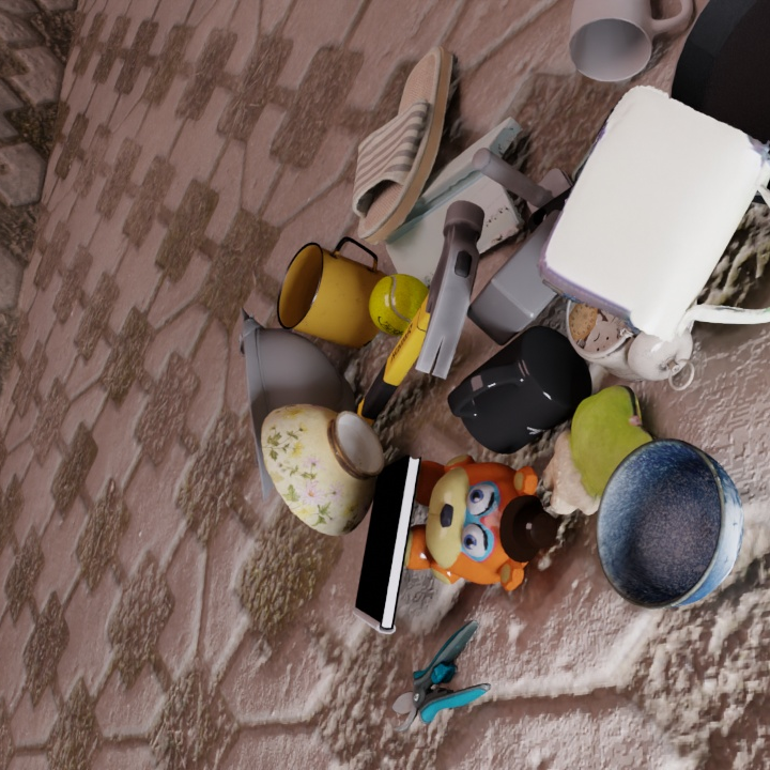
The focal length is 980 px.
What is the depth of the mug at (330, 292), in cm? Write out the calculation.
Edge pixels: (345, 236), (345, 347)
Real size ≈ 12.4 cm
Size in the image = 347 − 236 = 111 px
Distance = focal length × real size / size in the image = 980 × 12.4 / 111 = 109.5 cm
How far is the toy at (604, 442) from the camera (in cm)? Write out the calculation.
Edge pixels: (637, 397), (548, 508)
Real size ≈ 11.2 cm
Size in the image = √((637 − 548)² + (508 − 397)²) = 142 px
Distance = focal length × real size / size in the image = 980 × 11.2 / 142 = 77.3 cm
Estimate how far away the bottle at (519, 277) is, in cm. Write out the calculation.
Edge pixels: (558, 213), (468, 317)
Real size ≈ 11.7 cm
Size in the image = √((558 − 468)² + (317 − 213)²) = 138 px
Distance = focal length × real size / size in the image = 980 × 11.7 / 138 = 83.1 cm
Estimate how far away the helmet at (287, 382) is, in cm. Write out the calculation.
Edge pixels: (243, 311), (271, 487)
Real size ≈ 20.3 cm
Size in the image = √((271 − 243)² + (487 − 311)²) = 178 px
Distance = focal length × real size / size in the image = 980 × 20.3 / 178 = 111.8 cm
